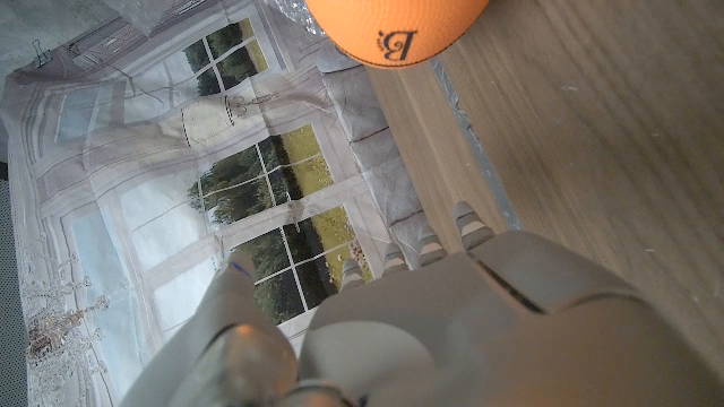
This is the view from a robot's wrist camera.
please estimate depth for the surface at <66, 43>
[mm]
704 millimeters

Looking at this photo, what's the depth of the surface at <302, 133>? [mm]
549 millimeters

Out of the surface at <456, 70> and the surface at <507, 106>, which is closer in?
the surface at <507, 106>

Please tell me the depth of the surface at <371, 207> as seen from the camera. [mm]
490 millimeters

